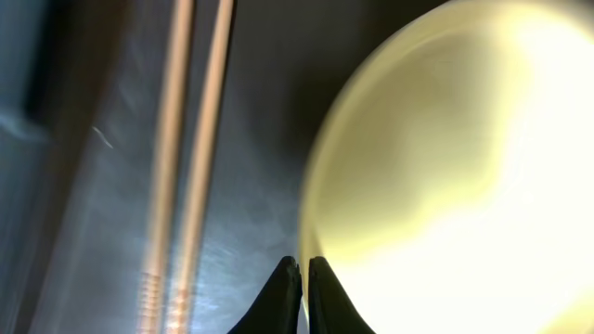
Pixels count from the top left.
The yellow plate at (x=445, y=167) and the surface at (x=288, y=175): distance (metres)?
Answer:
Just about 0.084 meters.
